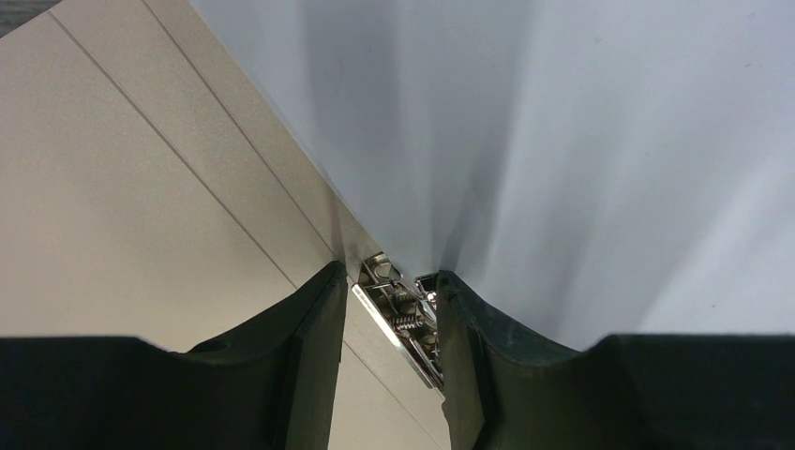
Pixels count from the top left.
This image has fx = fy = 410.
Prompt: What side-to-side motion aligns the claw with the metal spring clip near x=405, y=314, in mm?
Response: Right by 6 millimeters.

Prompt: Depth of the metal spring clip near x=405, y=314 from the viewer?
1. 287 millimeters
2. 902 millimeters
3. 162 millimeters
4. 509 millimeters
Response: 3.

